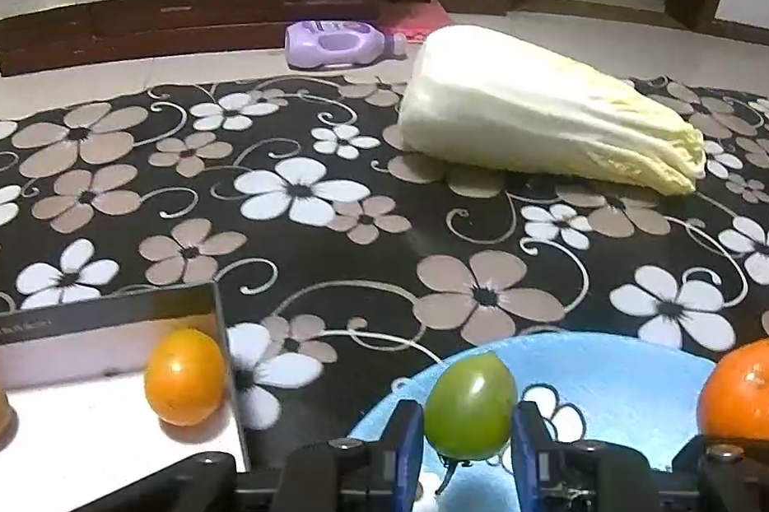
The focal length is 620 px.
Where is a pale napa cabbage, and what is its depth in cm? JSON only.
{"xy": [494, 100], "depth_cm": 34.6}
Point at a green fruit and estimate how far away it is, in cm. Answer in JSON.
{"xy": [471, 401], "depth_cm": 15.4}
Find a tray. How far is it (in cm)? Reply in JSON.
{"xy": [87, 434], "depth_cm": 20.6}
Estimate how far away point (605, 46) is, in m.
2.095
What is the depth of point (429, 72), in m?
0.346
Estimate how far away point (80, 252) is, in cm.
28.5
